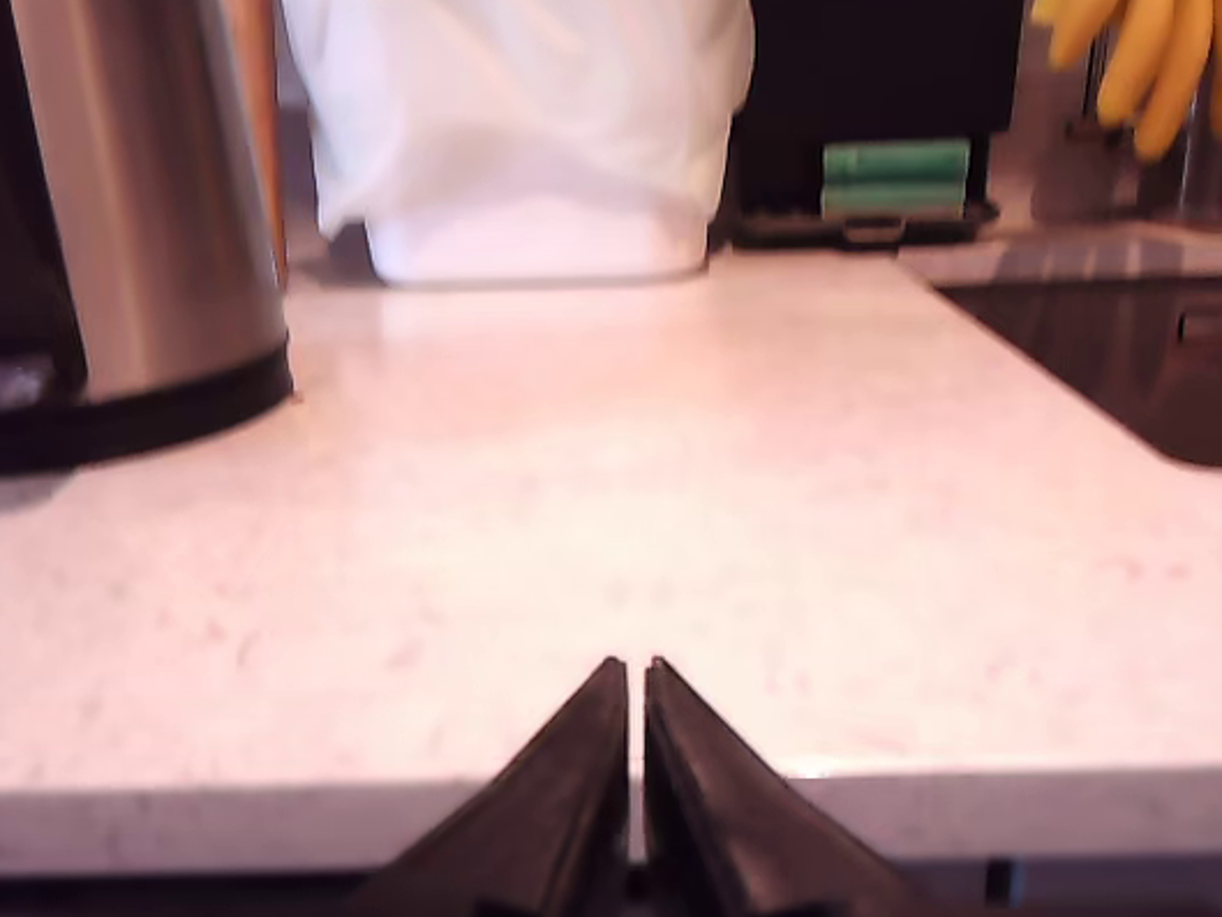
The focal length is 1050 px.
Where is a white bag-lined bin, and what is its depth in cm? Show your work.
Pixel: (523, 98)
Opposite edges: (308, 97), (744, 97)
Size in pixels = 744 - 308 = 436 px
True size: about 25.2 cm
Distance from the camera = focal length * true size / size in pixels = 1050 * 25.2 / 436 = 60.7 cm
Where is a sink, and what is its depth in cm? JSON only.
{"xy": [1204, 361], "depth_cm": 74.9}
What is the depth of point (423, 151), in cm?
58.5
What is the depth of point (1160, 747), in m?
0.182
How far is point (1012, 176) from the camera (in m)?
0.788
